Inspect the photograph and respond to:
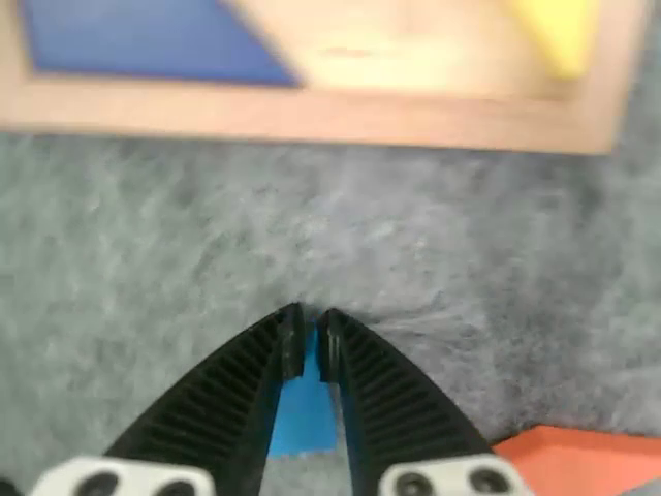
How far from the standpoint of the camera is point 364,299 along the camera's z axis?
0.386ft

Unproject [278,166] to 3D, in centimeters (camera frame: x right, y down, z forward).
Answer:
(-1.4, -1.8, 10.3)

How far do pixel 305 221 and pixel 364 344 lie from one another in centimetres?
3.2

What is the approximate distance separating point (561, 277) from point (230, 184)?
0.276ft

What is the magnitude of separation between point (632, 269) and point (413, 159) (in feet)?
0.209

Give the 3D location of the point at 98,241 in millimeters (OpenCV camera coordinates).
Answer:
(-56, -2, 108)

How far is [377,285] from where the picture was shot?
0.381 feet

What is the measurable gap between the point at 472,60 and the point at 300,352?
0.248 ft

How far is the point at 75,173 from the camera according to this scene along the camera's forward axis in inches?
4.00

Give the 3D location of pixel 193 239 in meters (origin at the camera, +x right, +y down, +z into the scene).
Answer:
(-0.034, -0.002, 0.109)

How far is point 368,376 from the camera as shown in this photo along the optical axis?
0.100 metres

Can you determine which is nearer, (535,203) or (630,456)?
(535,203)

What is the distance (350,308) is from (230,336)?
3.2 centimetres

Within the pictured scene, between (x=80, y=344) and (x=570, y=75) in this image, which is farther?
(x=80, y=344)

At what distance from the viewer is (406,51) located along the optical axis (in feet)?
0.301

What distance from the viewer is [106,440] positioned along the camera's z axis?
5.23 inches

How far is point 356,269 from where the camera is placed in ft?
0.375

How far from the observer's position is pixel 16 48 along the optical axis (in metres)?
0.083

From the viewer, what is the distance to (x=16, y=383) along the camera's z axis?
0.123 meters

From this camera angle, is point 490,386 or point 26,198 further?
point 490,386

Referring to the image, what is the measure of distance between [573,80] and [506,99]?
0.045ft
